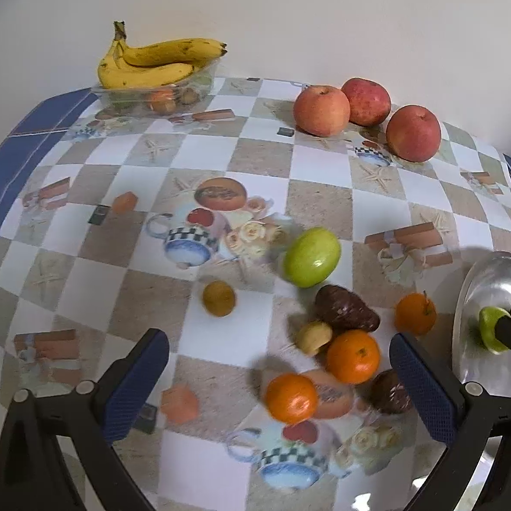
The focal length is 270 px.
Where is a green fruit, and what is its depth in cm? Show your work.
Position in the image: (312, 257)
Opposite edges: (290, 281), (334, 234)
Span in the image = sqrt((334 - 290)**2 + (281 - 234)**2) = 64 px
Actual span ~ 4.9 cm
Distance from the camera = focal length * actual span / span in the image = 270 * 4.9 / 64 = 20.7 cm
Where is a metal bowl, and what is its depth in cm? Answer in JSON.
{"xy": [499, 279], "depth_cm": 22.7}
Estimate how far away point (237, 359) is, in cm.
18.5
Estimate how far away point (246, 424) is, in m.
0.16
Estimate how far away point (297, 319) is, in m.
0.20
